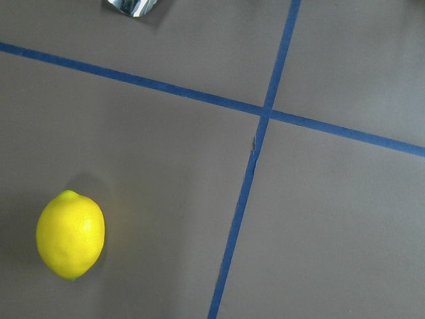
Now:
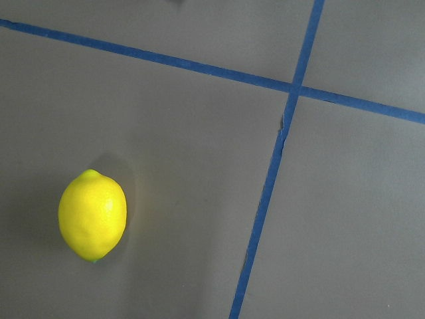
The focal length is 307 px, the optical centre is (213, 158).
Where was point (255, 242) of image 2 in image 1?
[229, 256]
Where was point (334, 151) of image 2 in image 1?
[301, 171]
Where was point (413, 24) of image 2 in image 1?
[372, 55]
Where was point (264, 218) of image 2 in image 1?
[237, 234]
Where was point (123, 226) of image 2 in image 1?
[101, 245]
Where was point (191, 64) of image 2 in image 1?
[167, 86]
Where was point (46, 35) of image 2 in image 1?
[20, 54]
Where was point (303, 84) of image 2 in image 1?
[273, 108]
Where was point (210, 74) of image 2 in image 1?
[186, 96]
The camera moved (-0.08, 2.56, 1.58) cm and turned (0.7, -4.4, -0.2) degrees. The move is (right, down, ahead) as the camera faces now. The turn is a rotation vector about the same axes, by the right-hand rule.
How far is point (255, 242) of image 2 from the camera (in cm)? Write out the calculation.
Match in image 1: (229, 256)
Lens distortion: small
With the camera's turn undone = (229, 256) rotated by (-0.7, 4.4, 0.2) degrees = (253, 261)
Shift in y = 261 - 242 = 19 px
Pixels from centre = 261 - 158 = 103 px
Depth = (focal length * move down - pixels from centre * move ahead) / shift = (307 * 2.56 - 103 * 1.58) / 19 = (785.92 - 162.74) / 19 = 623.18 / 19 = 32.8 cm
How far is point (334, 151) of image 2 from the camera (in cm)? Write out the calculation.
Match in image 1: (301, 171)
Lens distortion: small
With the camera's turn undone = (301, 171) rotated by (-0.7, 4.4, 0.2) degrees = (327, 175)
Shift in y = 175 - 151 = 24 px
Pixels from centre = 175 - 158 = 17 px
Depth = (focal length * move down - pixels from centre * move ahead) / shift = (307 * 2.56 - 17 * 1.58) / 24 = (785.92 - 26.86) / 24 = 759.06 / 24 = 31.6 cm
